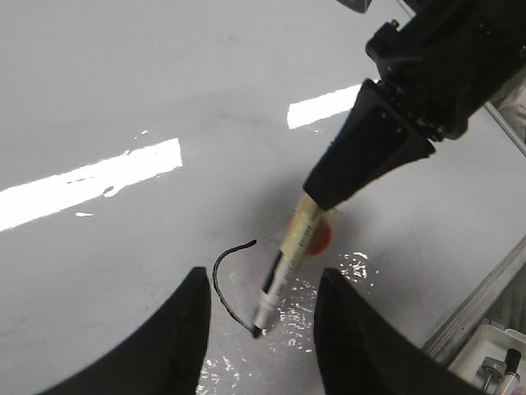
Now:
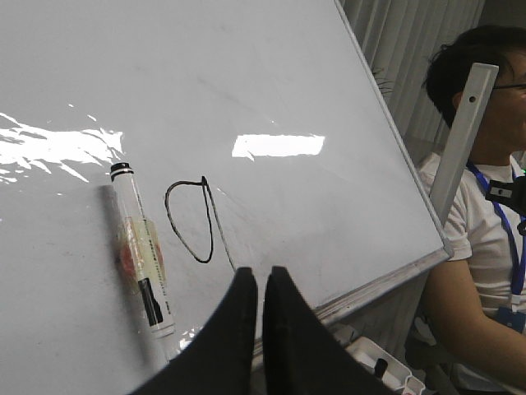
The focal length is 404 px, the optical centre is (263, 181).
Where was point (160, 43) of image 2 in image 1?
[164, 89]
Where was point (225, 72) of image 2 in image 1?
[247, 91]
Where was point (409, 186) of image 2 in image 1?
[500, 142]
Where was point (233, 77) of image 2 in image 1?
[258, 94]
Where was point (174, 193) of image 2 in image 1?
[222, 269]
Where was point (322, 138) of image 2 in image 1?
hidden
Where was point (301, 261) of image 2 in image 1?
[392, 291]
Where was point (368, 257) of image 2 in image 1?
[472, 253]
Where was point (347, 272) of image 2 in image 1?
[451, 283]
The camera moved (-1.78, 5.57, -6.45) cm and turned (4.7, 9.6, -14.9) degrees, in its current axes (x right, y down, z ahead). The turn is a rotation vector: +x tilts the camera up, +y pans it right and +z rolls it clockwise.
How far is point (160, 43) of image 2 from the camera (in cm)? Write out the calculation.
Match in image 1: (164, 89)
Lens distortion: small
Without the rotation = (164, 89) rotated by (-4.7, -9.6, 14.9) degrees = (116, 87)
Parallax in x = 116 - 160 = -44 px
Pixels from centre = 116 - 263 = -147 px
Depth = (focal length · move right - pixels from centre · move ahead) / parallax = (404 · (-1.78) - (-147) · (-6.45)) / (-44) = (-719.12 - 948.15) / (-44) = -1667.27 / (-44) = 37.9 cm
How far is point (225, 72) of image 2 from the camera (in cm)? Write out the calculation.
Match in image 1: (247, 91)
Lens distortion: small
Without the rotation = (247, 91) rotated by (-4.7, -9.6, 14.9) degrees = (199, 114)
Parallax in y = 114 - 72 = 42 px
Pixels from centre = 114 - 181 = -67 px
Depth = (focal length · move down - pixels from centre · move ahead) / parallax = (404 · 5.57 - (-67) · (-6.45)) / 42 = (2250.28 - 432.15) / 42 = 1818.13 / 42 = 43.3 cm
